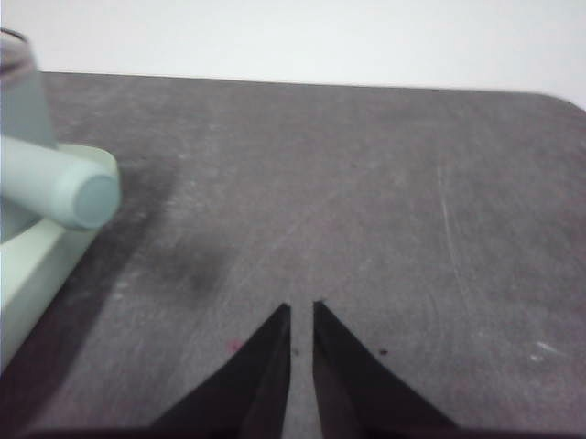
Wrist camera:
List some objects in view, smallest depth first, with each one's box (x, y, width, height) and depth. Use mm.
1. light green plastic object: [1, 136, 119, 94]; 170 mm
2. light green plastic object: [0, 145, 117, 225]; 223 mm

